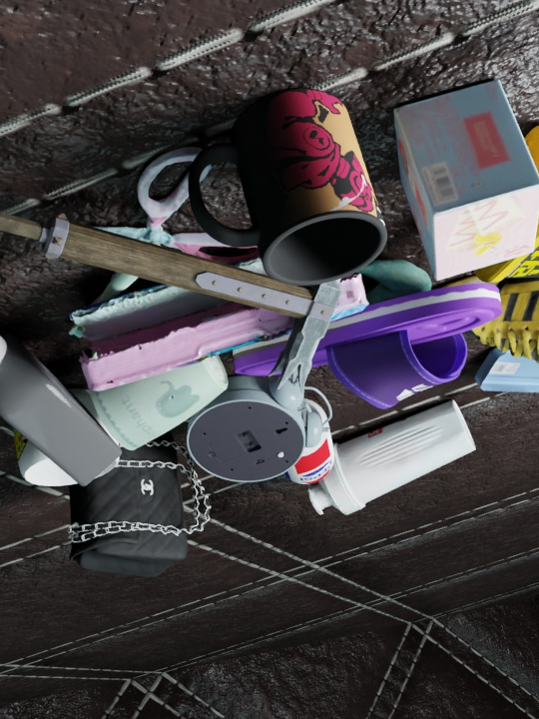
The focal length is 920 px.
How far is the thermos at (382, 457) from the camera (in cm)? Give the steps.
Edges: (309, 497), (465, 419)
Actual span across the view: about 23.0 cm
Apparent span = sqrt((465 - 309)^2 + (497 - 419)^2) = 174 px
Depth = focal length * actual span / apparent span = 920 * 23.0 / 174 = 121.6 cm
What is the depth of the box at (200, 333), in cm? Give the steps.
Edges: (81, 367), (362, 280)
Actual span across the view: about 23.8 cm
Apparent span = sqrt((362 - 81)^2 + (367 - 280)^2) = 294 px
Depth = focal length * actual span / apparent span = 920 * 23.8 / 294 = 74.5 cm
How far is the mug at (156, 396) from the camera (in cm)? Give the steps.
Edges: (95, 418), (229, 381)
Actual span across the view: about 12.3 cm
Apparent span = sqrt((229 - 95)^2 + (418 - 381)^2) = 139 px
Depth = focal length * actual span / apparent span = 920 * 12.3 / 139 = 81.4 cm
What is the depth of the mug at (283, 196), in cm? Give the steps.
Edges: (188, 196), (376, 196)
Actual span across the view: about 12.2 cm
Apparent span = 376 - 188 = 188 px
Depth = focal length * actual span / apparent span = 920 * 12.2 / 188 = 59.7 cm
